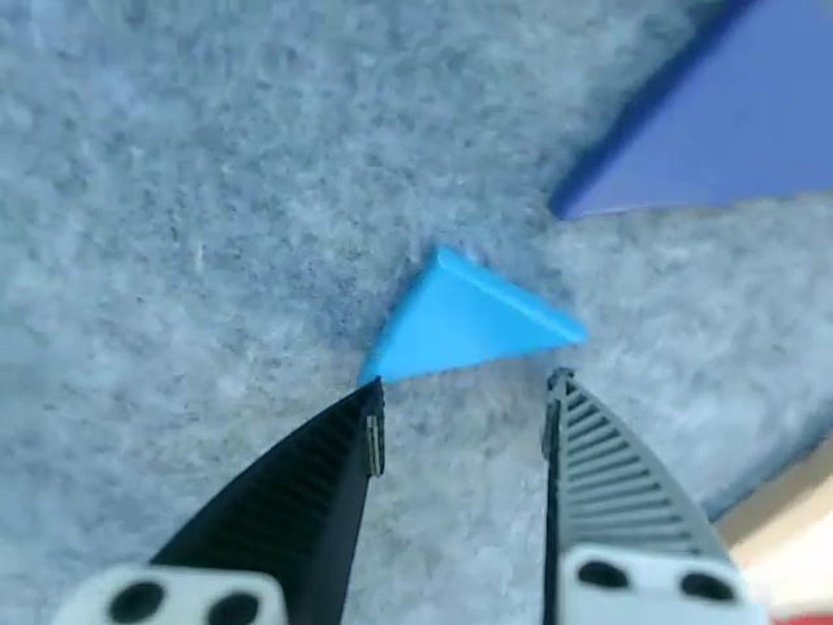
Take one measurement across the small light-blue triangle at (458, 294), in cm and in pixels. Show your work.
Actual span ≈ 2.4 cm
Edge pixels: (450, 249), (472, 364)
Span in pixels = √((472 − 450)² + (364 − 249)²) = 117 px
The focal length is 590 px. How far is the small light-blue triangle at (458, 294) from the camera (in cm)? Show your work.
Depth = focal length × actual span / span in pixels = 590 × 2.4 / 117 = 12.1 cm
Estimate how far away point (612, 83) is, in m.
0.100
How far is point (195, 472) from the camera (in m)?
0.145
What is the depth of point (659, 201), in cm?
9.9
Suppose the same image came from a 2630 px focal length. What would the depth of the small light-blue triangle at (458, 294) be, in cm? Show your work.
Depth = focal length × actual span / span in pixels = 2630 × 2.4 / 117 = 53.9 cm
